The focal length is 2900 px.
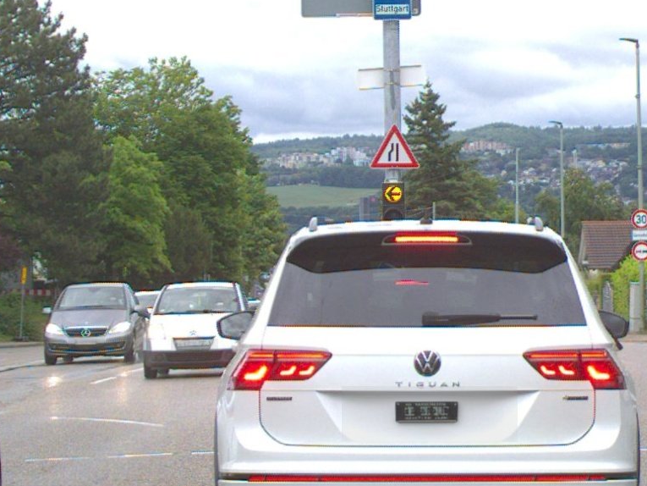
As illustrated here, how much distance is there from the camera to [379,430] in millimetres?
11716

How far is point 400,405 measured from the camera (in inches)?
460

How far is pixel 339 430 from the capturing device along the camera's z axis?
462 inches

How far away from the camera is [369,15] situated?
1911 inches

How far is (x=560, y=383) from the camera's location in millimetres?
11666

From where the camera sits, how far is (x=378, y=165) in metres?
48.2

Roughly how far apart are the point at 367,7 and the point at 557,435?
3711 centimetres

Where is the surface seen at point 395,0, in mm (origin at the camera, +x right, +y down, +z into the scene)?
(1185, -3970, 47881)

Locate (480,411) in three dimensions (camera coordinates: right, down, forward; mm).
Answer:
(639, 681, 11731)

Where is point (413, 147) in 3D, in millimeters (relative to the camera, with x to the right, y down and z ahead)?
(1501, -1576, 48168)

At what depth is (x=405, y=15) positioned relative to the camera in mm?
48182

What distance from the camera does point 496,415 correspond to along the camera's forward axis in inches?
460

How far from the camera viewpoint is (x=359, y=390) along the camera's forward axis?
38.4ft
